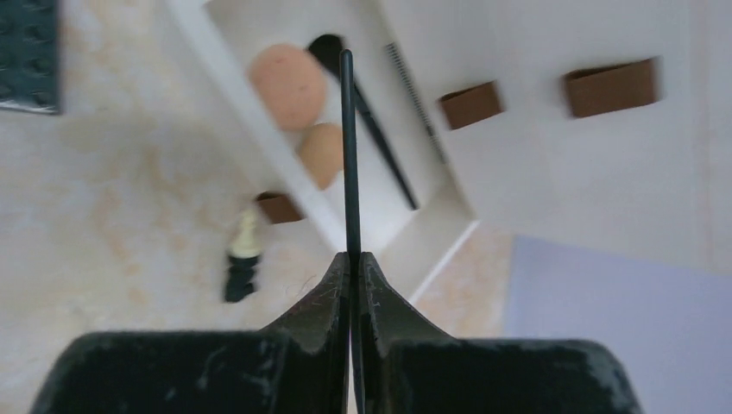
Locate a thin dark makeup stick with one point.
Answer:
(348,156)

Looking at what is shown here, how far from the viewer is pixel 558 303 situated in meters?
0.49

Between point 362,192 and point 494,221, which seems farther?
point 362,192

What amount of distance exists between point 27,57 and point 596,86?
11.01 inches

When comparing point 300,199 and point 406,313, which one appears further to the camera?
point 300,199

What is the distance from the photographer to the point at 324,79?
0.28m

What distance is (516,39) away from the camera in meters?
0.19

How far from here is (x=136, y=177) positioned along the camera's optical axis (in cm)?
23.2

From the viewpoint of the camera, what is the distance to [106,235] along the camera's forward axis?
227mm

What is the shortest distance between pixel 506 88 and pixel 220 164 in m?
0.19

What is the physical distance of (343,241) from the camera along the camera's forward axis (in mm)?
240

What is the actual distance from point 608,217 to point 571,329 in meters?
0.32

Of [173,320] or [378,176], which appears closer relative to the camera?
[173,320]

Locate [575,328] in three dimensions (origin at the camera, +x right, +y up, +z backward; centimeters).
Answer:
(26.8, -15.2, -47.4)

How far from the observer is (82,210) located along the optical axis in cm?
21.8

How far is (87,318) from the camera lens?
0.23 m

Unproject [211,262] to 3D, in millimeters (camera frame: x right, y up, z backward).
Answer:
(-111, -38, -268)

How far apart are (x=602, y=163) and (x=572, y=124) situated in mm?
27
